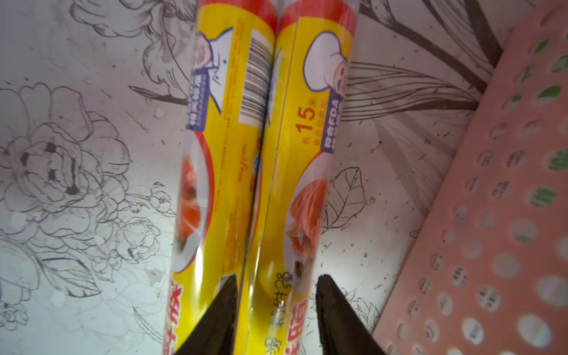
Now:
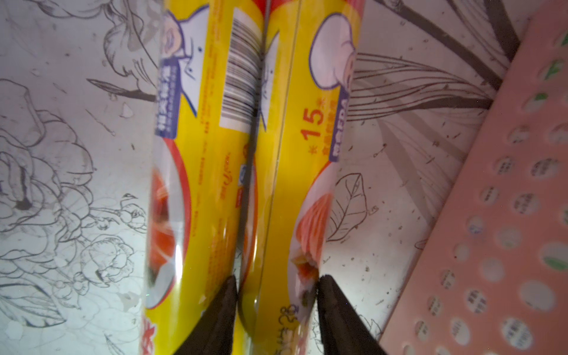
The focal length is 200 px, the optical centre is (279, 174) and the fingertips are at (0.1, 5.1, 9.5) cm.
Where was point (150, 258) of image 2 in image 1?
[179, 230]
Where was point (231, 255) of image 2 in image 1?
[245, 231]
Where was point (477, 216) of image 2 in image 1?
[462, 204]
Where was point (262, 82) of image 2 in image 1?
[270, 87]
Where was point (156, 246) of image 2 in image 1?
[184, 219]
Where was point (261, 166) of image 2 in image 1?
[266, 155]
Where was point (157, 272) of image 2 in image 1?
[185, 241]
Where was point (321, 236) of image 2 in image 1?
[314, 216]
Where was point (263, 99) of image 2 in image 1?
[269, 100]
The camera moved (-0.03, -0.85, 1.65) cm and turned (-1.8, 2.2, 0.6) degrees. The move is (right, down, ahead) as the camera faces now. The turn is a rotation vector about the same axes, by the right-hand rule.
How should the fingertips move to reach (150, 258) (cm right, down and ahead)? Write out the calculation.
Match in image 1: (179, 230)
Lens distortion: small
With the camera's turn undone = (179, 230) rotated by (1.8, -2.2, -0.6) degrees = (171, 225)
Shift in y = 225 − 258 = -33 px
Pixels from centre = 225 − 174 = 51 px
Depth = (focal length × move down − pixels from centre × move ahead) ÷ shift = (200 × (-0.85) − 51 × 1.65) ÷ (-33) = (-170 − 84.15) ÷ (-33) = -254.15 ÷ (-33) = 7.7 cm
Right of the camera ≈ -5.0 cm
Down from the camera ≈ 3.0 cm
From the fingertips = (right, down, depth) − fingertips = (-5.0, 3.0, 7.7) − (0.1, 5.1, 9.5) = (-5.1, -2.1, -1.8) cm
Would closing now pinch that exact spot? no
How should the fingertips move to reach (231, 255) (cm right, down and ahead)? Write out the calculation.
Match in image 1: (245, 231)
Lens distortion: small
With the camera's turn undone = (245, 231) rotated by (1.8, -2.2, -0.6) degrees = (238, 225)
Shift in y = 225 − 255 = -30 px
Pixels from centre = 225 − 174 = 51 px
Depth = (focal length × move down − pixels from centre × move ahead) ÷ shift = (200 × (-0.85) − 51 × 1.65) ÷ (-30) = (-170 − 84.15) ÷ (-30) = -254.15 ÷ (-30) = 8.5 cm
Right of the camera ≈ -2.0 cm
Down from the camera ≈ 3.2 cm
From the fingertips = (right, down, depth) − fingertips = (-2.0, 3.2, 8.5) − (0.1, 5.1, 9.5) = (-2.1, -1.9, -1.0) cm
Would closing now pinch that exact spot? no
